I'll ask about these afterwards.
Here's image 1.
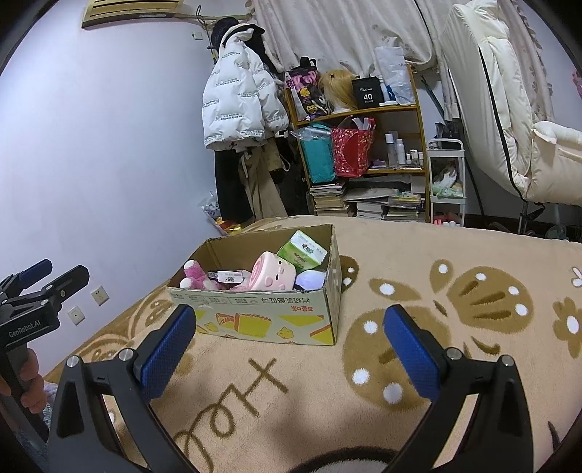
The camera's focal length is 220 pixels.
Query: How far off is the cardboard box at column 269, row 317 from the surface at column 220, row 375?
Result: Measured in 3D, the distance from the surface at column 220, row 375 to the cardboard box at column 269, row 317 is 12.2 cm.
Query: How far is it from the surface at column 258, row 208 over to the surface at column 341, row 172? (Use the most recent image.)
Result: Measured point to point, the surface at column 258, row 208 and the surface at column 341, row 172 are 54.7 cm apart.
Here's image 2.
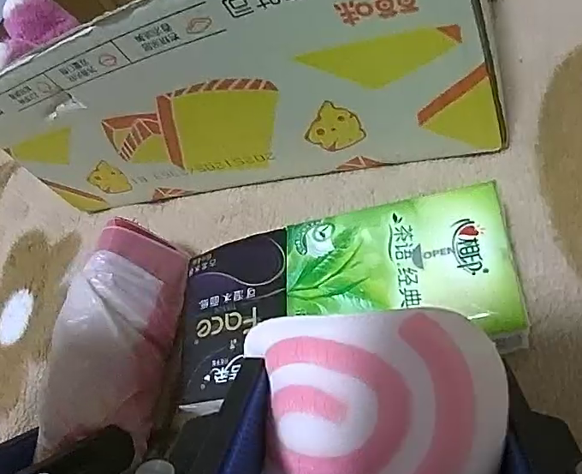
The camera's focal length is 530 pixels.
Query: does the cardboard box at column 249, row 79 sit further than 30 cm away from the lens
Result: no
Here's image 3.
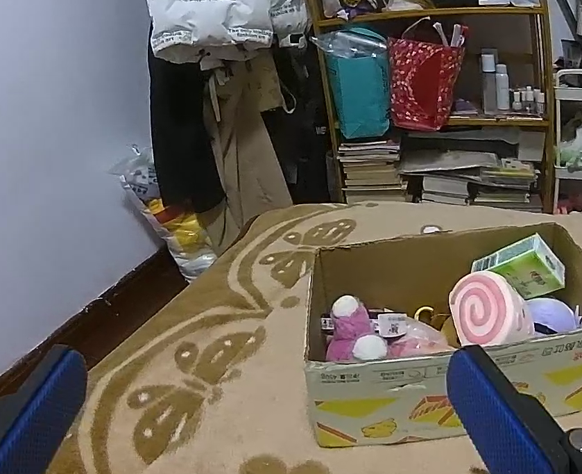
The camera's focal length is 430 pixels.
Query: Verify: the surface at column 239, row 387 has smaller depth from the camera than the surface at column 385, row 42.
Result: yes
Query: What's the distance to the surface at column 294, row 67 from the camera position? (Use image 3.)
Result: Seen from the camera, the surface at column 294, row 67 lies at a depth of 135.0 cm.
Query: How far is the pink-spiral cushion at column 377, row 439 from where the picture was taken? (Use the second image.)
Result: The distance from the camera to the pink-spiral cushion at column 377, row 439 is 8.7 cm.
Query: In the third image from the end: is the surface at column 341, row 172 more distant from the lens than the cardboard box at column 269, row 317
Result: yes
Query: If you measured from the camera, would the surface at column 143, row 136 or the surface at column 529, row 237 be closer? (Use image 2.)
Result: Between the surface at column 143, row 136 and the surface at column 529, row 237, the one more in the foreground is the surface at column 529, row 237.
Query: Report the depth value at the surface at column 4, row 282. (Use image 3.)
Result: The camera depth at the surface at column 4, row 282 is 96.7 cm.
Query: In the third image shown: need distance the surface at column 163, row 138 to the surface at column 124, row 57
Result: From the surface at column 163, row 138 to the surface at column 124, row 57 it is 35.7 cm.
